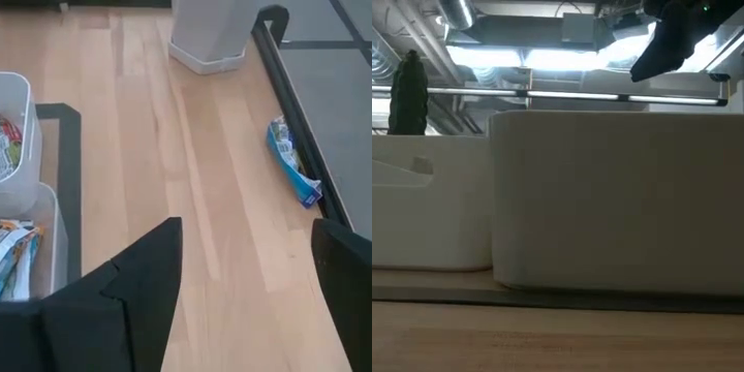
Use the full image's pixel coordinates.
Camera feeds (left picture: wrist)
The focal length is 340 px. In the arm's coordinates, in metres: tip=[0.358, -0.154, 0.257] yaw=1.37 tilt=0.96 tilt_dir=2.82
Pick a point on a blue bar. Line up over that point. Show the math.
Blue bar: at (293, 164)
Going straight down, the gripper lands at: (182, 355)
Offset right in the image ≈ 0.130 m
Offset up in the image ≈ 0.228 m
Image right, in the arm's axes = (cos(yaw), sin(yaw)) = (cos(1.37), sin(1.37)) = (0.199, 0.980)
Image up, in the arm's axes = (-sin(yaw), cos(yaw)) = (-0.980, 0.199)
Move = offset right × image right + offset up × image up = 0.130 × (0.199, 0.980) + 0.228 × (-0.980, 0.199) = (-0.198, 0.173) m
New position = tip + move = (0.358, -0.154) + (-0.198, 0.173) = (0.160, 0.019) m
Length of the move = √((-0.198)² + 0.173²) = 0.263 m
Lined up before the move (within 0.02 m)? 0.263 ≥ 0.02, so no
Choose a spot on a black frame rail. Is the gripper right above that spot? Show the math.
Black frame rail: at (295, 114)
Going straight down, the gripper lands at: (182, 355)
Offset right in the image ≈ 0.145 m
Offset up in the image ≈ 0.322 m
Image right, in the arm's axes = (cos(yaw), sin(yaw)) = (cos(1.37), sin(1.37)) = (0.199, 0.980)
Image up, in the arm's axes = (-sin(yaw), cos(yaw)) = (-0.980, 0.199)
Move = offset right × image right + offset up × image up = 0.145 × (0.199, 0.980) + 0.322 × (-0.980, 0.199) = (-0.287, 0.206) m
New position = tip + move = (0.358, -0.154) + (-0.287, 0.206) = (0.071, 0.052) m
Length of the move = √((-0.287)² + 0.206²) = 0.353 m
Lined up (within 0.02 m)? 0.353 ≥ 0.02, so no
